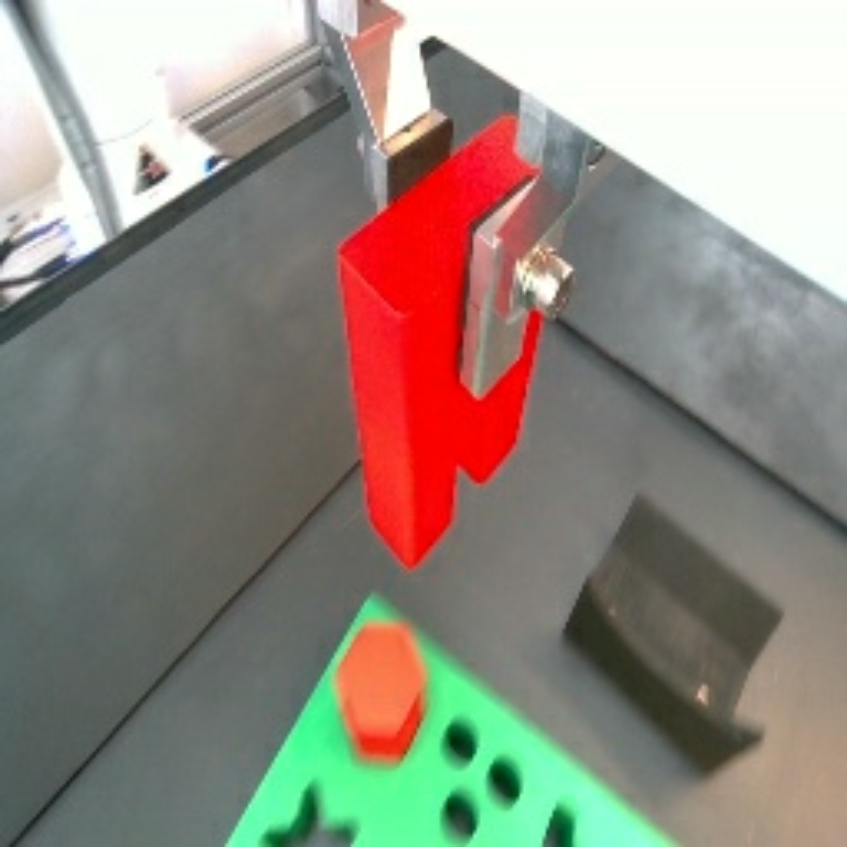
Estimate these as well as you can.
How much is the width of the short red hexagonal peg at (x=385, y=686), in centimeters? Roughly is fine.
5 centimeters.
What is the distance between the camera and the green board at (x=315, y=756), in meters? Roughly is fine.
0.32 meters.
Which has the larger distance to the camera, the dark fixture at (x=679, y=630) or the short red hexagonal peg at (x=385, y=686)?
The dark fixture.
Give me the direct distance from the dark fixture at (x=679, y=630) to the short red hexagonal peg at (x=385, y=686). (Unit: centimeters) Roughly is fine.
25 centimeters.
